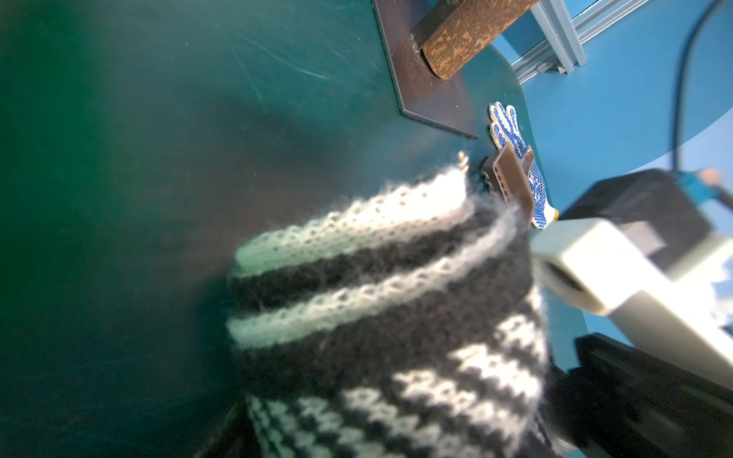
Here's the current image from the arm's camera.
- foreground pick, the surface at x=146, y=302 vs the surface at x=656, y=33: The surface at x=146, y=302.
- the surface at x=104, y=354 observed depth: 0.072 meters.
- the surface at x=594, y=101 distance from the surface at x=493, y=36: 0.397 meters.
- the surface at x=146, y=302 to the surface at x=656, y=33 straight line: 0.695 meters.
- camera distance the surface at x=589, y=113 minus the surface at x=493, y=36: 0.249 meters.
- more distant of the surface at x=276, y=175 / the surface at x=594, y=101: The surface at x=594, y=101.
- straight-line distance the surface at x=589, y=113 to the surface at x=276, y=175: 0.592 meters.
